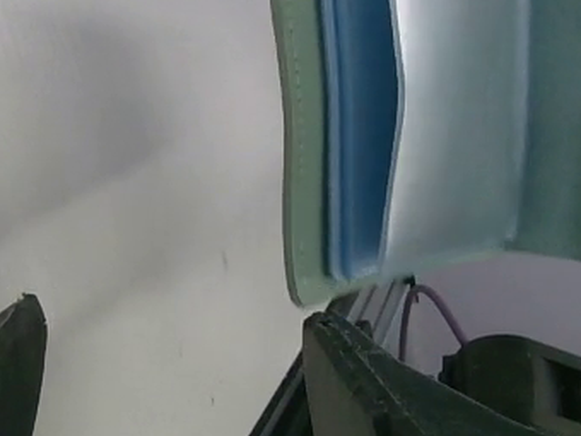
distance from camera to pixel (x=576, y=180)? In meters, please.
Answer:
0.168
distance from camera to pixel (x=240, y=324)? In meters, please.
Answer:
0.335
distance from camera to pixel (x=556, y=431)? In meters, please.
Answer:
0.387
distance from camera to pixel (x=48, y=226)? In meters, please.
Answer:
0.204
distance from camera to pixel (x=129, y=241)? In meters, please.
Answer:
0.248
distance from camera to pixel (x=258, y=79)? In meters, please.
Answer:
0.395
